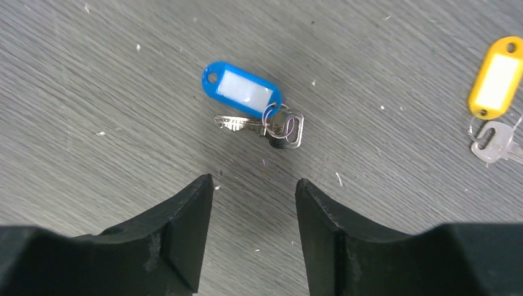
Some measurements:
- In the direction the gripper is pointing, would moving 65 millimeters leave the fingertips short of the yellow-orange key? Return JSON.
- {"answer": false}
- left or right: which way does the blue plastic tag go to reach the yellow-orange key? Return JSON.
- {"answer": "right"}
